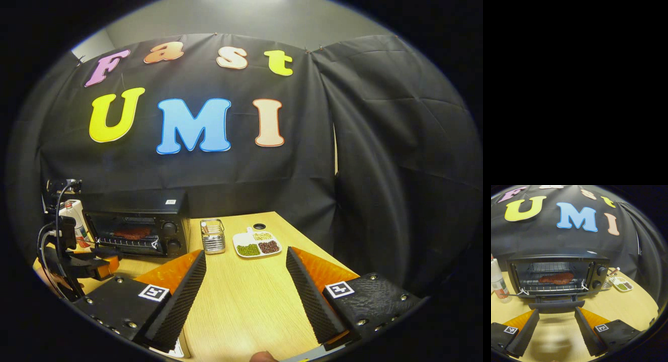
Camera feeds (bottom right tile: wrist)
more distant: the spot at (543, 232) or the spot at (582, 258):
The spot at (543, 232)
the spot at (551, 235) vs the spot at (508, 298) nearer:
The spot at (508, 298)
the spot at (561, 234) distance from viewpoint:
522 mm
